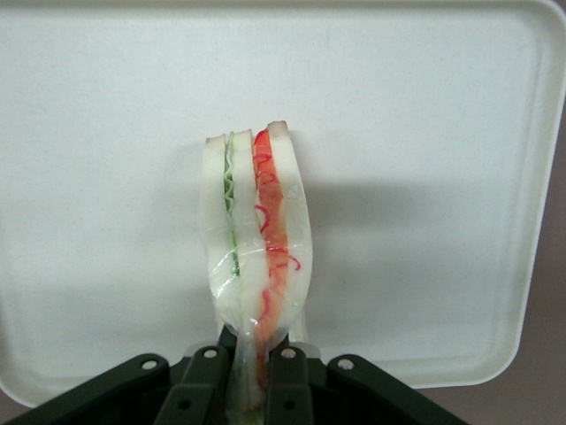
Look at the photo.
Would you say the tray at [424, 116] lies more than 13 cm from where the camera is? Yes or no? Yes.
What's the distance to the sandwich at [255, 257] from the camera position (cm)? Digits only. 14.1
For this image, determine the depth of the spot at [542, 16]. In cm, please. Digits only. 20.8
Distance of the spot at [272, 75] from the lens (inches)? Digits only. 8.2
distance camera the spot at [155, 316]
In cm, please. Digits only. 24.6
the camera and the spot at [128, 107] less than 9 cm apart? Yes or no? No.
